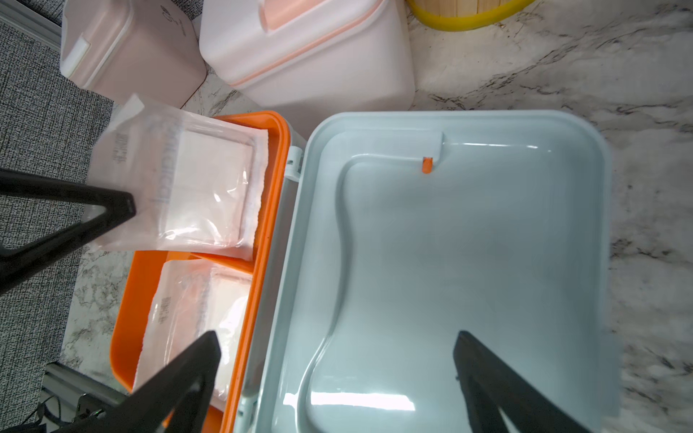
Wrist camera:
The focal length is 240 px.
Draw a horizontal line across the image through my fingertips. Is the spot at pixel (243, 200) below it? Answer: no
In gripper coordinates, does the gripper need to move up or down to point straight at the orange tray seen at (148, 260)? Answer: down
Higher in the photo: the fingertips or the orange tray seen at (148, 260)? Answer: the orange tray seen at (148, 260)
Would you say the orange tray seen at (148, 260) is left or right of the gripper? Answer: left
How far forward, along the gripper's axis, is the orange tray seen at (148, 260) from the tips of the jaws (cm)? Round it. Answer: approx. 13 centimetres
